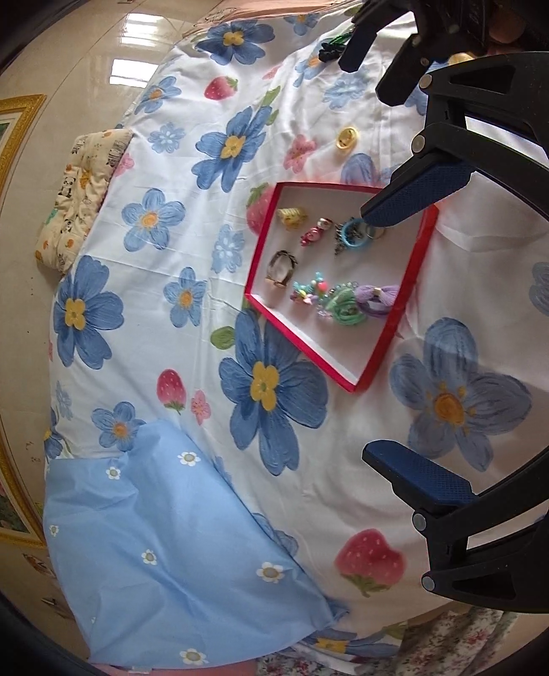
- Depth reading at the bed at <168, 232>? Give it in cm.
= 57.1
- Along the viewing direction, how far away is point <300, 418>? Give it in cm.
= 36.3
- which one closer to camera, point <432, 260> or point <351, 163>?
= point <432, 260>
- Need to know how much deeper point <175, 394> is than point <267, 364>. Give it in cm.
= 20.0
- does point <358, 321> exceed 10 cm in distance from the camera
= Yes.
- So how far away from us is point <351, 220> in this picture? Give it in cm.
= 29.7
